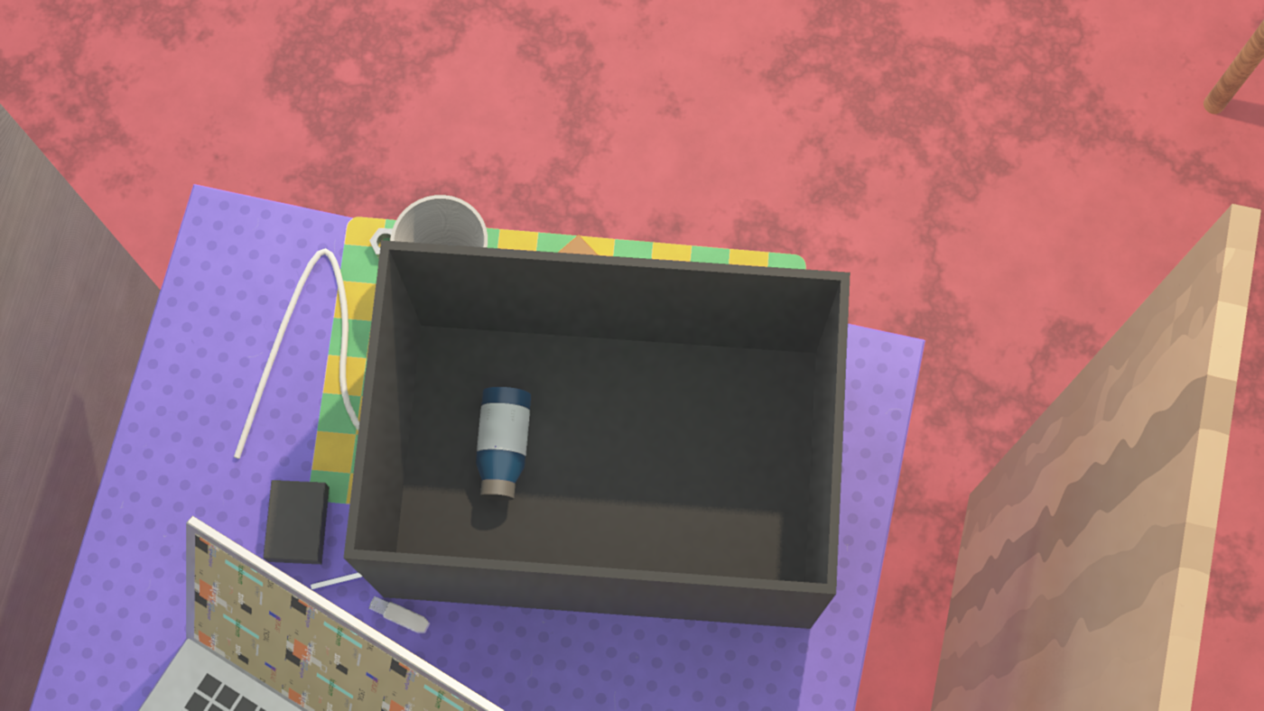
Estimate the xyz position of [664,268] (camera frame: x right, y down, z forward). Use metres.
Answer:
(0.027, -0.070, 1.439)

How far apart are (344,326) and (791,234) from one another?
0.842 m

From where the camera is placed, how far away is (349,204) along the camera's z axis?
7.708 ft

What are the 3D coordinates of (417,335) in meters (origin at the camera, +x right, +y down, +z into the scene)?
(-0.196, -0.019, 1.634)

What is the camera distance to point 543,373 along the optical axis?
164.0cm

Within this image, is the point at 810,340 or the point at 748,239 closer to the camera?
the point at 810,340

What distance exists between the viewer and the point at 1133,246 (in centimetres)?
232.6

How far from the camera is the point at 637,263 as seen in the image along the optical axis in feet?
4.722

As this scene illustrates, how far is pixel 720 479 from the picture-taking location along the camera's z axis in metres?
1.612

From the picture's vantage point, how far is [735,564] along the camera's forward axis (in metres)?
1.591

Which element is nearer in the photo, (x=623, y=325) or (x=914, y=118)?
(x=623, y=325)

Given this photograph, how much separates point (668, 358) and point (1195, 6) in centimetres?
116.6

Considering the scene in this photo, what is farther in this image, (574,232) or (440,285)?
(574,232)

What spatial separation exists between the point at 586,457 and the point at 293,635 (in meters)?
0.317

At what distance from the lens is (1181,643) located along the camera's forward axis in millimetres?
1157

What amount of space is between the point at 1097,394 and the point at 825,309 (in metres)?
0.261

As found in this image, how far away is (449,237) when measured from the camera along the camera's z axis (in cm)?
166.1

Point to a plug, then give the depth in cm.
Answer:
[400, 615], 157.1 cm
